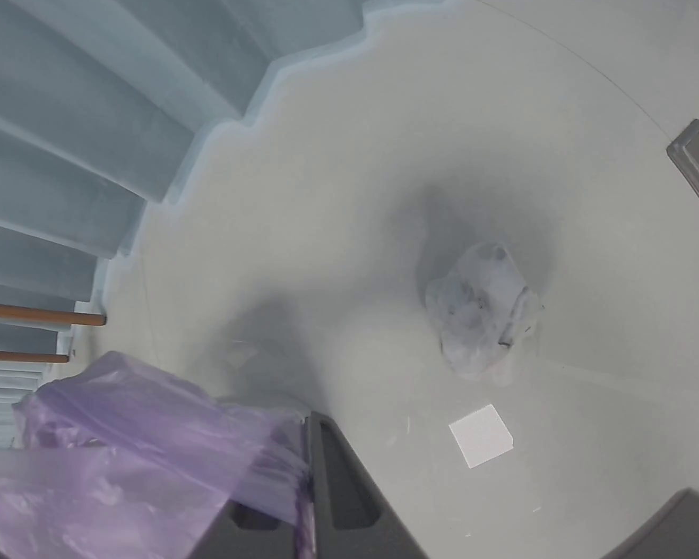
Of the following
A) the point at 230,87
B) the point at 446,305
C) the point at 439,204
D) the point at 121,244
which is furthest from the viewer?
the point at 121,244

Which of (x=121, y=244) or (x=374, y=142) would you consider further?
(x=121, y=244)

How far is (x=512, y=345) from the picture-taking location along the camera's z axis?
17.5 centimetres

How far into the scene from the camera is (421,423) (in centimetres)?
24.9

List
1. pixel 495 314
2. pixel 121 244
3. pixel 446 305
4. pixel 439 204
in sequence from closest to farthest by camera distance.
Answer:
pixel 495 314
pixel 446 305
pixel 439 204
pixel 121 244

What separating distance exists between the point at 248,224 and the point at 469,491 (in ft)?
1.39

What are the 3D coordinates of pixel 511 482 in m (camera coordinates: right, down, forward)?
(0.159, 0.188, 0.205)

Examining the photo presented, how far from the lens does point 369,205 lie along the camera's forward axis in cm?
31.6

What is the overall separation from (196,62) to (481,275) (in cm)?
43.7

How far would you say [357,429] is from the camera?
268mm

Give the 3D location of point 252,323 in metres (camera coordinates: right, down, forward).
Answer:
(-0.126, 0.058, 0.342)

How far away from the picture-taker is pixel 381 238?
303mm

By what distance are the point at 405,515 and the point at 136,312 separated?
1.868 ft

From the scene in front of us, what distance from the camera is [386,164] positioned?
319 millimetres

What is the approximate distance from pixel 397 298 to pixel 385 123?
0.22 m

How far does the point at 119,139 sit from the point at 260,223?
28.4 cm

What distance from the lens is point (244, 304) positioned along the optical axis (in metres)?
0.35

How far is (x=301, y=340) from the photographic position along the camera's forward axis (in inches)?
12.31

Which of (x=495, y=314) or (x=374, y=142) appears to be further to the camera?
(x=374, y=142)

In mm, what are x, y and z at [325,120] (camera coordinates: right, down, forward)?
(-30, -231, 367)

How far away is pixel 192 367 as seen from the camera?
14.49 inches

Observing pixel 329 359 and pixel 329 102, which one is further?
pixel 329 102

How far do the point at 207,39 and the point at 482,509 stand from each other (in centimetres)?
66.1
